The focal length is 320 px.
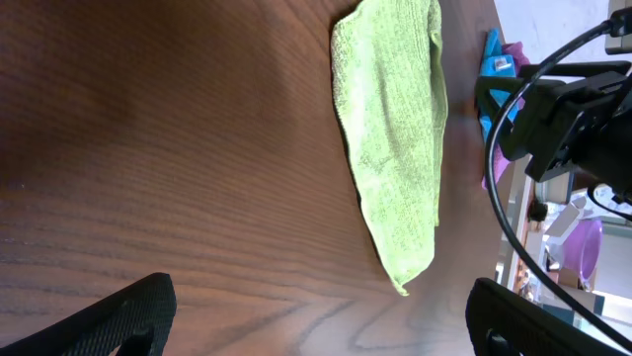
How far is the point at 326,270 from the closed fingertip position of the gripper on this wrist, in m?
0.196

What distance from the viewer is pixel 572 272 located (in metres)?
1.587

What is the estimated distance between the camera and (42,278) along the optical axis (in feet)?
0.436

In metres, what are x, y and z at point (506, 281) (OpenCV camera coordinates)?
(0.659, 0.361, 1.119)

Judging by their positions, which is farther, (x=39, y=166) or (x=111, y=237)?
(x=111, y=237)

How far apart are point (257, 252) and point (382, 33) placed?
0.215 m

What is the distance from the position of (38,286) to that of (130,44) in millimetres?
112

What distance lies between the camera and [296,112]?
0.762ft

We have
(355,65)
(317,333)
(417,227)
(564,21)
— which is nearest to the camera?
(355,65)

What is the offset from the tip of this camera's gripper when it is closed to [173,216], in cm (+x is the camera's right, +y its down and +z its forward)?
(-7.7, -1.4, 7.7)

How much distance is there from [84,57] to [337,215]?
8.25 inches

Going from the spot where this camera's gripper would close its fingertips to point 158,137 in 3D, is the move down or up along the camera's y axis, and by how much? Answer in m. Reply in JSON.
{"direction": "up", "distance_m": 0.054}

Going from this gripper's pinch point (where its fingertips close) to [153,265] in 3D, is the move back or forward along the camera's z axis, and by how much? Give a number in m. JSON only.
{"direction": "forward", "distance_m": 0.072}

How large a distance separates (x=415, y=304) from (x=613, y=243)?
125.38 inches

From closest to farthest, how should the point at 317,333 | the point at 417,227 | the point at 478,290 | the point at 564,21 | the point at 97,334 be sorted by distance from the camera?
the point at 97,334, the point at 478,290, the point at 317,333, the point at 417,227, the point at 564,21

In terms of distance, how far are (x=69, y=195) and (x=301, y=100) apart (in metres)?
0.151

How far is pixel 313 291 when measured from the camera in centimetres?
27.5

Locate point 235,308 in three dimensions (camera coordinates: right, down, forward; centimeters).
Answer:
(-5.5, 8.6, 21.3)

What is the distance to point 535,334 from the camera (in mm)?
66

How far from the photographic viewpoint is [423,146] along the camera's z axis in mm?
342

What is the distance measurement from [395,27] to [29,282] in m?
0.304

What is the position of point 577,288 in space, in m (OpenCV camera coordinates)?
(1.291, 0.546, 1.583)

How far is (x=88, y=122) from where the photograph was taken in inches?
5.42

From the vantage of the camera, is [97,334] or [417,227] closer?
[97,334]

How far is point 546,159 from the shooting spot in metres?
0.231

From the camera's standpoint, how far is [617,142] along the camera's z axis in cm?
20.6
